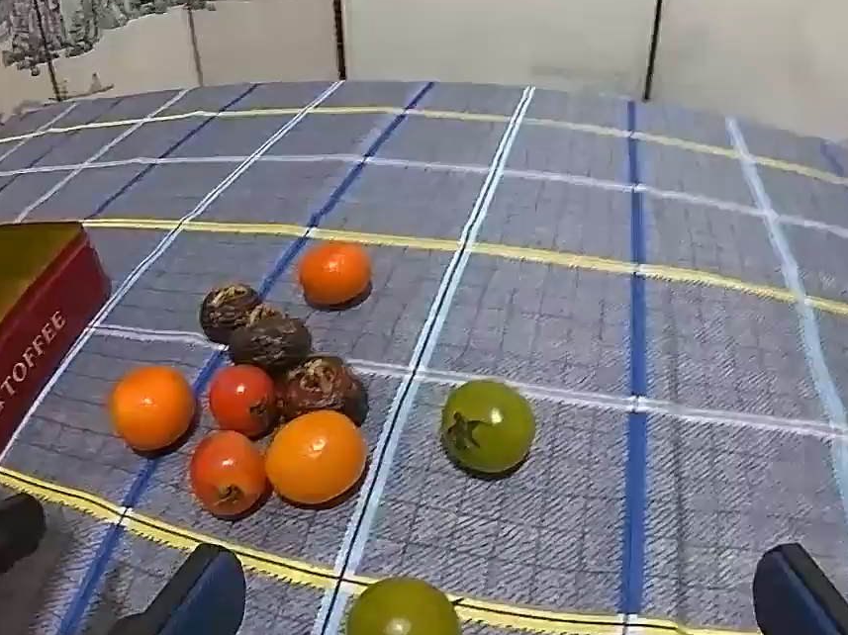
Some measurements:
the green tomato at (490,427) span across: 1.4 in
